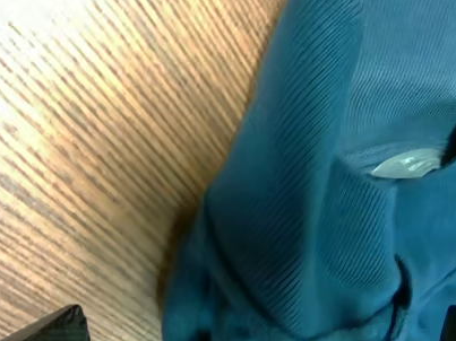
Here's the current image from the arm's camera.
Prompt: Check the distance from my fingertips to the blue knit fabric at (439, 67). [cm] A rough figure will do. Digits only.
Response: 12

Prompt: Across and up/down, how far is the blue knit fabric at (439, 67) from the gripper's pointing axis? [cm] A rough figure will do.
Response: 7 to the right, then 5 up

